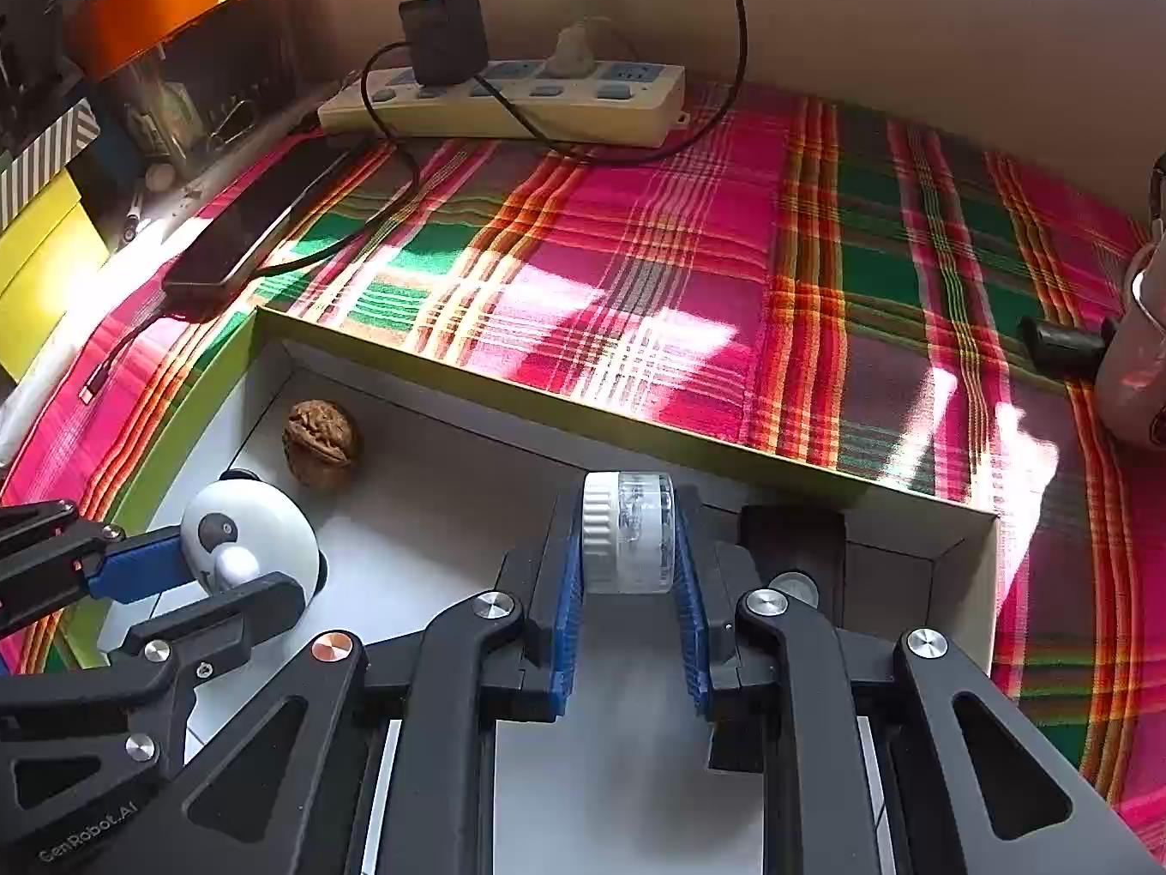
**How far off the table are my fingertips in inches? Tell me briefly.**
The fingertips are 0.7 inches off the table.

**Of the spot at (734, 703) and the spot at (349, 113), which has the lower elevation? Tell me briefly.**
Of the spot at (734, 703) and the spot at (349, 113), the spot at (349, 113) is lower.

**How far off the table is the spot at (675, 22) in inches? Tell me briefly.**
Relative to the table, the height of the spot at (675, 22) is 1.6 inches.

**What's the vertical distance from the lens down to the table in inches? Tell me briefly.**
The camera is 5.6 inches above the table.

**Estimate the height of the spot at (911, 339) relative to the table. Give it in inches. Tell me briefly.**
Relative to the table, the height of the spot at (911, 339) is 0.0 inches.

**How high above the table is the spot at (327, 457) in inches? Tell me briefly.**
Relative to the table, the height of the spot at (327, 457) is 0.8 inches.

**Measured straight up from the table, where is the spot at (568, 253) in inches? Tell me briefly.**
Measured up from the table, the spot at (568, 253) is at 0.0 inches.

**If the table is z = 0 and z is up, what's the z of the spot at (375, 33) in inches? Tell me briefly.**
Measured up from the table, the spot at (375, 33) is at 1.5 inches.

